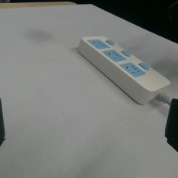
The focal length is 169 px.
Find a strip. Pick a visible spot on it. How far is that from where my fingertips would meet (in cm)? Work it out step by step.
Where the fingertips would meet: at (83, 104), depth ≈ 11.4 cm
Strip: at (122, 66), depth ≈ 27.0 cm
Forward = object depth - fingertip depth = 27.0 - 11.4 = 15.6 cm
Right of the fingertips ≈ 7.7 cm
Down from the fingertips ≈ -4.9 cm
Total distance = √(forward² + right² + down²) = √(15.6² + 7.7² + (-4.9)²) = 18.1 cm
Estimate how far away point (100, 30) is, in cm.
45.6
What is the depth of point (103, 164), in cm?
17.1
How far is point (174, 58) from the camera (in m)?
0.43
